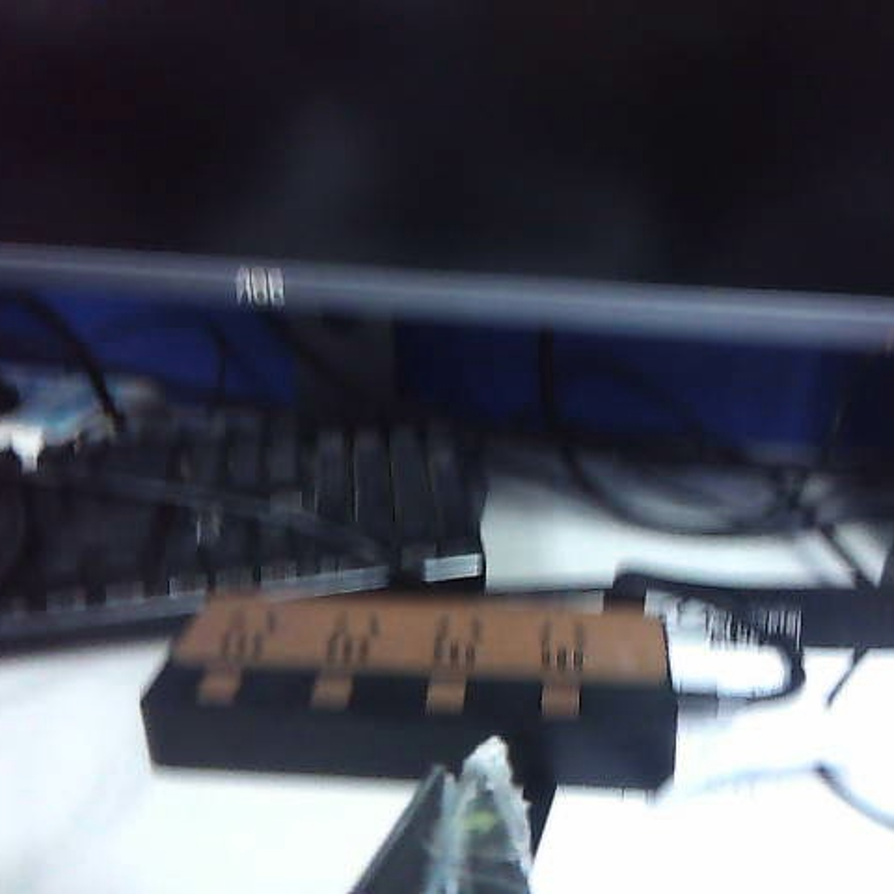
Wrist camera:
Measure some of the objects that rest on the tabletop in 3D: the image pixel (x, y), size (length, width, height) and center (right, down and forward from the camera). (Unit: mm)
black and brown box: [371, 686]; [188, 68, 31]; [-9, 95, 336] mm

